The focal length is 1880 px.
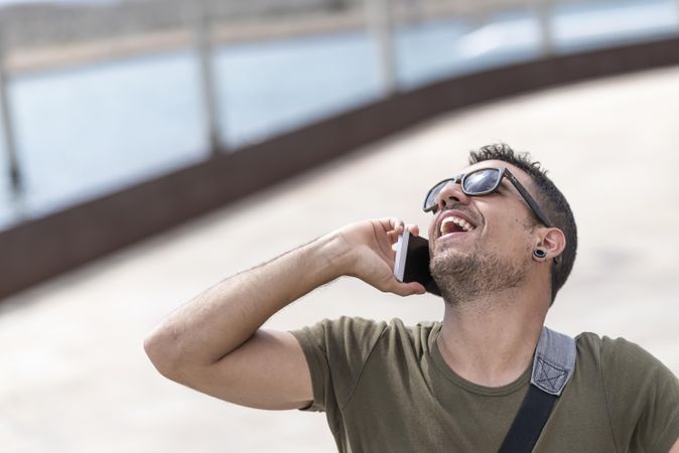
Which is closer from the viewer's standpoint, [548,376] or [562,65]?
[548,376]

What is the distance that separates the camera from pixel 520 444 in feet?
11.9

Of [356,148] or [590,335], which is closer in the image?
[590,335]

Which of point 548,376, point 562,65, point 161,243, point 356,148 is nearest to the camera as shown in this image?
point 548,376

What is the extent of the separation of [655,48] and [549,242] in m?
17.0

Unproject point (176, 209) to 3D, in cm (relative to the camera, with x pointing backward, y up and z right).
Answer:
(-1427, 13, -124)

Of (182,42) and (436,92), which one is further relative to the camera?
(436,92)

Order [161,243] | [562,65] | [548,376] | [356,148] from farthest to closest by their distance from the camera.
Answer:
[562,65] > [356,148] > [161,243] > [548,376]

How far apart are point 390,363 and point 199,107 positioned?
1124cm

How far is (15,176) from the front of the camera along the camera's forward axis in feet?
42.8

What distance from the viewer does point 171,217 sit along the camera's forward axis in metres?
14.2

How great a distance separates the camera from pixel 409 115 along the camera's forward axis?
1772 centimetres

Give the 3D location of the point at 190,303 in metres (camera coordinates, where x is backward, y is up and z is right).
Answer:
(-4.02, -0.16, -0.32)

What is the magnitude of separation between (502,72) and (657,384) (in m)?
15.9

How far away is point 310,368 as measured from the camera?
3940 millimetres

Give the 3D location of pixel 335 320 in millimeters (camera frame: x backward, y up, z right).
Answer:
(-4071, -204, -8)

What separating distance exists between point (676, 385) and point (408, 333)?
0.64 metres

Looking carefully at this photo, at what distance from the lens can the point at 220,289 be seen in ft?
13.2

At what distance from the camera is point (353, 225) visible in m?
4.18

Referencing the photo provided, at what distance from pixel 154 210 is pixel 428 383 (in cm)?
1034

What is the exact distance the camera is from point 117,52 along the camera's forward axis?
49.6 feet

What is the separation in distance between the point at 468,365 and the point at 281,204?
10685mm

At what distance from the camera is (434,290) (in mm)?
4140
